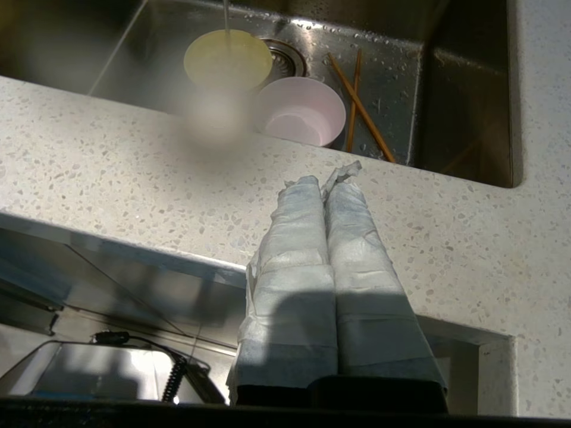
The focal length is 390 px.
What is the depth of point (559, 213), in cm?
24.3
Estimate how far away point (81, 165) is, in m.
0.250
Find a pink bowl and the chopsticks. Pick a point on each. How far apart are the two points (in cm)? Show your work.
Pink bowl: pixel (298, 109), depth ≈ 54.1 cm
Chopsticks: pixel (361, 109), depth ≈ 53.9 cm
Offset across the image ≈ 8.9 cm
Depth offset = 54.1 − 53.9 = 0.2 cm
Distance = √(offset across the image² + depth offset²) = √(8.9² + 0.2²) = 8.9 cm
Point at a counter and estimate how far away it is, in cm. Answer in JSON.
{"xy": [79, 160], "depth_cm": 25.1}
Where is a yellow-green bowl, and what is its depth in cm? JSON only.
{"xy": [227, 59], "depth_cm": 53.6}
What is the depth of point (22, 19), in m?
0.426
